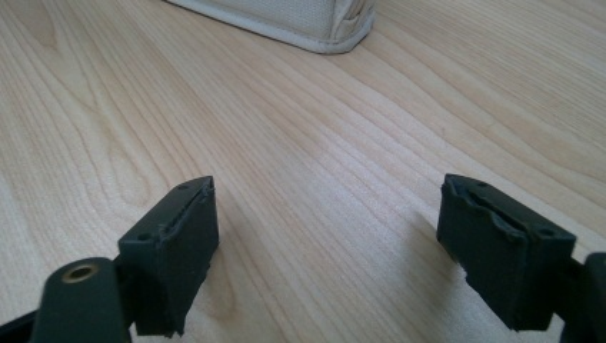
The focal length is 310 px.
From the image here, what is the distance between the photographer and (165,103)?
131 millimetres

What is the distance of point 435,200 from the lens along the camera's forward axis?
0.356 feet

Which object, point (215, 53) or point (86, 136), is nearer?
point (86, 136)

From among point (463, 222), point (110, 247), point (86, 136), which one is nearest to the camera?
point (463, 222)

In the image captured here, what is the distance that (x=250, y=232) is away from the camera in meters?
0.103

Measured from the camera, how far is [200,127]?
0.124 meters

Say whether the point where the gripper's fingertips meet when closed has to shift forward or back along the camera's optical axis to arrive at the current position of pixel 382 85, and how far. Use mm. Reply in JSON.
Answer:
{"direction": "forward", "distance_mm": 24}

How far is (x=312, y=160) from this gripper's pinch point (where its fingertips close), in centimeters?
1.4

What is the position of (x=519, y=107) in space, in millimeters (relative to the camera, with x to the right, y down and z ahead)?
(92, -27, 130)

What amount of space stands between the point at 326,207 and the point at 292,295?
1.20 inches

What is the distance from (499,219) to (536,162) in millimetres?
70

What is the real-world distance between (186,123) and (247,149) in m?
0.029

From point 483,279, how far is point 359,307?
0.036 metres

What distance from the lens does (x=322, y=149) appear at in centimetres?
11.9

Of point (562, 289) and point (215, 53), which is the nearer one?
point (562, 289)

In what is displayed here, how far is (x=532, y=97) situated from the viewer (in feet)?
0.436

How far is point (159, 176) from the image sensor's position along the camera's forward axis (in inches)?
4.45

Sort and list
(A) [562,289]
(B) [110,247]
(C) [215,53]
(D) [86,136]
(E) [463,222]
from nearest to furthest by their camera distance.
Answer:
(A) [562,289] → (E) [463,222] → (B) [110,247] → (D) [86,136] → (C) [215,53]

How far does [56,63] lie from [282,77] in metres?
0.105

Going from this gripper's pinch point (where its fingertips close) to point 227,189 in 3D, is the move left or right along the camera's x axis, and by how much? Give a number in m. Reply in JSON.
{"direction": "left", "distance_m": 0.035}

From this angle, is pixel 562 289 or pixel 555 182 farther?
pixel 555 182

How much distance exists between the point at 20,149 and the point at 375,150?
0.448ft

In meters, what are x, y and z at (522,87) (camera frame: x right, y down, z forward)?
(0.098, -0.037, 0.136)

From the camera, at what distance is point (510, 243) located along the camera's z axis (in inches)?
2.39

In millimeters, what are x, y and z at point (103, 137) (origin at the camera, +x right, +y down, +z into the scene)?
(-78, -14, 121)

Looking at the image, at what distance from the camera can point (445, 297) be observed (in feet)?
0.303

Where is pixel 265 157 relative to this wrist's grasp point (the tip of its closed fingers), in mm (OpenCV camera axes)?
(-23, -14, 5)
